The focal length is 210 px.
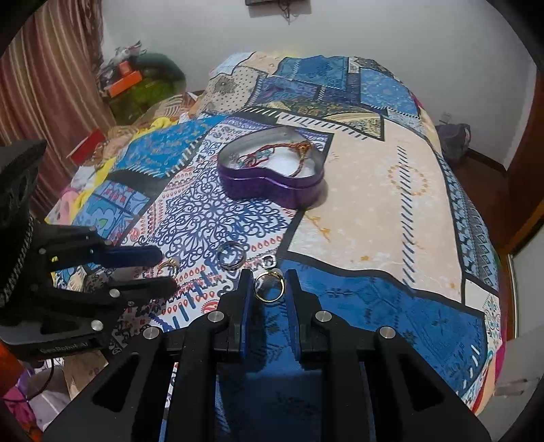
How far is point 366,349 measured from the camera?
0.194 ft

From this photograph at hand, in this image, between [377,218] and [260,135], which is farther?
[260,135]

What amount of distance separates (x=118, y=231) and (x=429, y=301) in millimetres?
306

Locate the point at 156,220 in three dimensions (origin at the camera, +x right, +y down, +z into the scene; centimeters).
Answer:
(-11.5, -0.5, 20.4)

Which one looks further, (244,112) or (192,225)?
(244,112)

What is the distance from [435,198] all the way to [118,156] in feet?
1.828

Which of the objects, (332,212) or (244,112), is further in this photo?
(244,112)

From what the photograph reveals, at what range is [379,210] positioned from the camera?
179mm

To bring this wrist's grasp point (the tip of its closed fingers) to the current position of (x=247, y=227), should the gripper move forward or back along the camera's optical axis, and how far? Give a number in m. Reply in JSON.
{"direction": "forward", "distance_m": 0.043}

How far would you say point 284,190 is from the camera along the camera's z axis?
176 millimetres

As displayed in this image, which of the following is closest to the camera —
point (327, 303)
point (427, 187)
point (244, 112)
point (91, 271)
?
point (327, 303)

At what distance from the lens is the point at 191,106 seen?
2.942 feet

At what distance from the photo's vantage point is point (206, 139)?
0.273 m

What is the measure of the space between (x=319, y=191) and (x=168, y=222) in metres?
0.148

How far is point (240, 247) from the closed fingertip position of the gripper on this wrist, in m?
0.041

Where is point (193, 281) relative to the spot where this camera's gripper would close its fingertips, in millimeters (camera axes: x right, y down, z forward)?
(-53, 5, 16)

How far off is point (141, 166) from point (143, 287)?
0.210 m

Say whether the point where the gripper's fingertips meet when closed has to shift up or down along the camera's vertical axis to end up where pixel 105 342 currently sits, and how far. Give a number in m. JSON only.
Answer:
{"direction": "down", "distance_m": 0.026}

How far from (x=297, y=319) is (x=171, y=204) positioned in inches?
7.51

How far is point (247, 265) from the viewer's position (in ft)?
0.487

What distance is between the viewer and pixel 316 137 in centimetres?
25.6

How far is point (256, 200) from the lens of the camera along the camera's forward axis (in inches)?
7.73

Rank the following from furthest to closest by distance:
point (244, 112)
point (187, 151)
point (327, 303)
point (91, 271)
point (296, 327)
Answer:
point (244, 112) > point (187, 151) > point (91, 271) > point (327, 303) > point (296, 327)

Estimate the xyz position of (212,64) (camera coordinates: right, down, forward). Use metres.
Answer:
(-0.413, -1.260, 1.262)

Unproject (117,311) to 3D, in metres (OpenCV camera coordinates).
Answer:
(-0.088, 0.051, 0.095)

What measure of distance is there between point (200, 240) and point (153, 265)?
0.047m

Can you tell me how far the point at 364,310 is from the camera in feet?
0.357
